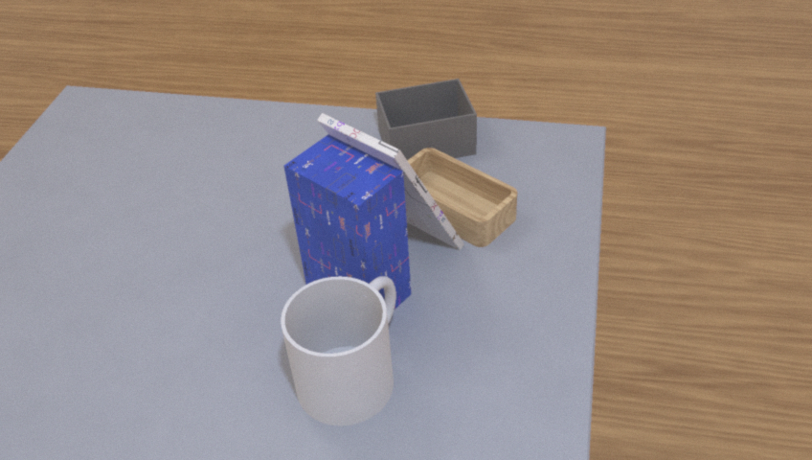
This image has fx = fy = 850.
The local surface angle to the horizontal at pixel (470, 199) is 0°.
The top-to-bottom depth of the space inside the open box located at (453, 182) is 2.9 cm.
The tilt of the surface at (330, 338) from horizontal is 90°.
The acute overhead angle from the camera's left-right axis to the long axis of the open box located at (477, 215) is 41°.
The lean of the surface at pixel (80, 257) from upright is 90°.
